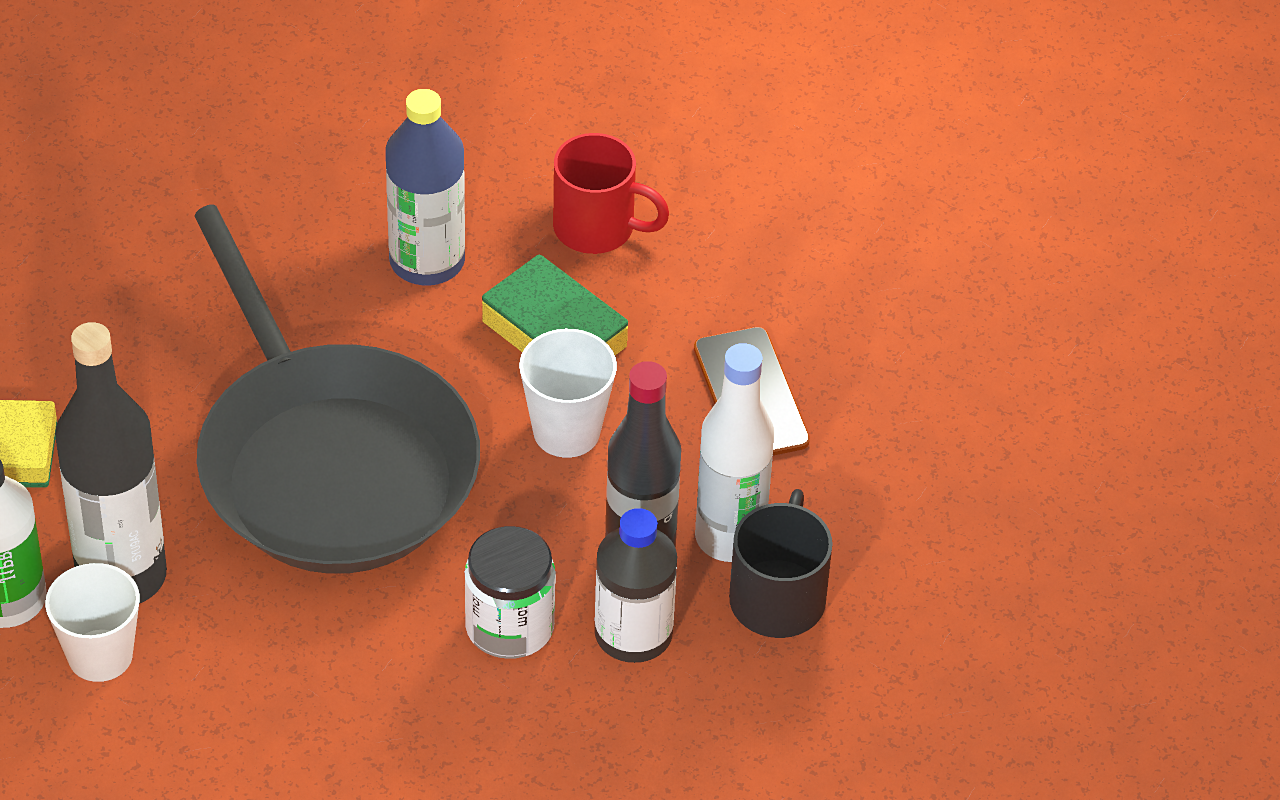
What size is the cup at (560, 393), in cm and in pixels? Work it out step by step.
Actual size ≈ 10.8 cm
Endpoints: (546, 451), (576, 330)
Size in pixels = √((576 − 546)² + (451 − 330)²) = 125 px
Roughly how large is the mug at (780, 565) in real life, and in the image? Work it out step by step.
Actual size ≈ 11.2 cm
Endpoints: (775, 637), (785, 503)
Size in pixels = √((785 − 775)² + (637 − 503)²) = 134 px
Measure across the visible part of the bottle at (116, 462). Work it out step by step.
Actual size ≈ 7.4 cm
Endpoints: (60, 469), (153, 458)
Size in pixels = √((153 − 60)² + (469 − 458)²) = 94 px
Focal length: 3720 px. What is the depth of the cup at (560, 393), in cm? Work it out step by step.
Distance = focal length × actual size ÷ size in pixels = 3720 × 10.8 ÷ 125 = 321.4 cm
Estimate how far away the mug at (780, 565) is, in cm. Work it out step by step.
Distance = focal length × actual size ÷ size in pixels = 3720 × 11.2 ÷ 134 = 310.9 cm
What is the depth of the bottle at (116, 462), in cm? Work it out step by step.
Distance = focal length × actual size ÷ size in pixels = 3720 × 7.4 ÷ 94 = 292.9 cm
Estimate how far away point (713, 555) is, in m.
3.14
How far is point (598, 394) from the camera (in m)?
3.14
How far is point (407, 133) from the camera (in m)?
3.21
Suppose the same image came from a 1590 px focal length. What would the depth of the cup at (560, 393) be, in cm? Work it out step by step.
Distance = focal length × actual size ÷ size in pixels = 1590 × 10.8 ÷ 125 = 137.4 cm
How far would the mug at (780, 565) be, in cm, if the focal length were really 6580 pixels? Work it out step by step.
Distance = focal length × actual size ÷ size in pixels = 6580 × 11.2 ÷ 134 = 550.0 cm
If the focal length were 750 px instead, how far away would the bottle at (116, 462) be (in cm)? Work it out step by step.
Distance = focal length × actual size ÷ size in pixels = 750 × 7.4 ÷ 94 = 59.0 cm
